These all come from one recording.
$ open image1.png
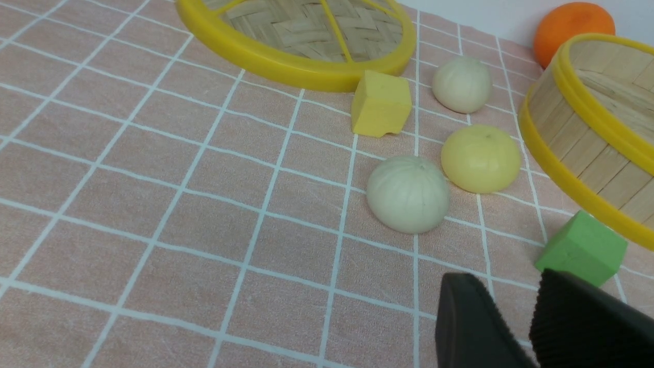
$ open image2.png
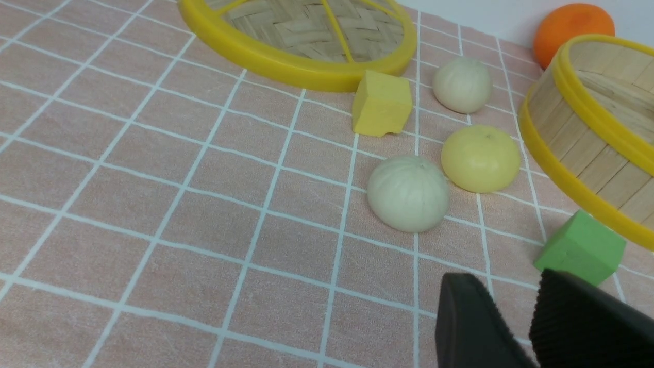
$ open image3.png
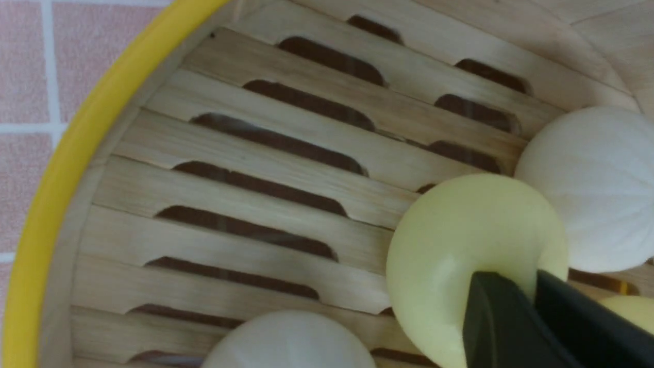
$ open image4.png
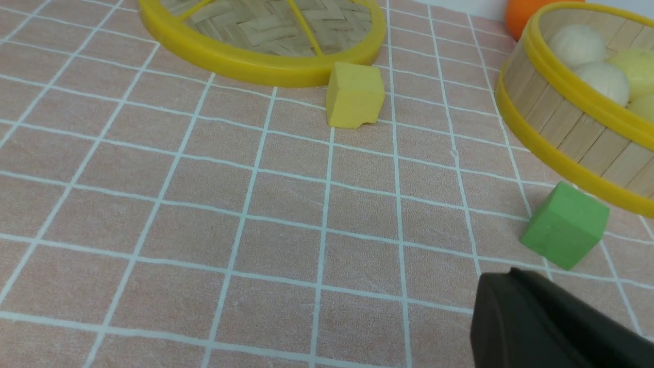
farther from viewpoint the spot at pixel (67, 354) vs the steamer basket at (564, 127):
The steamer basket at (564, 127)
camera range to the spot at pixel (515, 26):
51cm
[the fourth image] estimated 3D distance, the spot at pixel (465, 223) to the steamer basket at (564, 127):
12cm
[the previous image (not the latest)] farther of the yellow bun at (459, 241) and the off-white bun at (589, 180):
The off-white bun
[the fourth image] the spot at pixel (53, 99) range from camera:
31cm
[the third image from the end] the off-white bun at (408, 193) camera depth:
28cm
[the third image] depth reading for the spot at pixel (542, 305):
10cm
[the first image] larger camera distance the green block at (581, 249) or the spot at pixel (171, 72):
The spot at pixel (171, 72)
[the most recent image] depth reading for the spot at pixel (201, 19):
37cm
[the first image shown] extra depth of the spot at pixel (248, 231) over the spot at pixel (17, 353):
7cm
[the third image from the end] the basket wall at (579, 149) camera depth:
36cm
